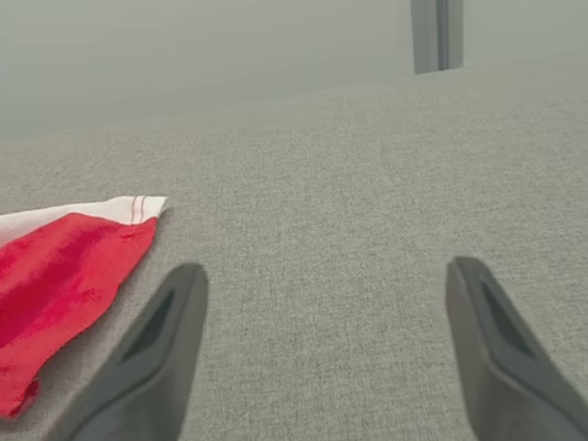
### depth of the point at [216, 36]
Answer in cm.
75.7 cm.

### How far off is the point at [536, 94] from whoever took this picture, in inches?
16.2 in.

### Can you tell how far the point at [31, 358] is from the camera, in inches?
9.6 in.

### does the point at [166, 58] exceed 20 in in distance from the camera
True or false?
True.

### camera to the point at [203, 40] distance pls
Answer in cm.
76.1 cm.

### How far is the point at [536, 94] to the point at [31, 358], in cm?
35.4 cm.

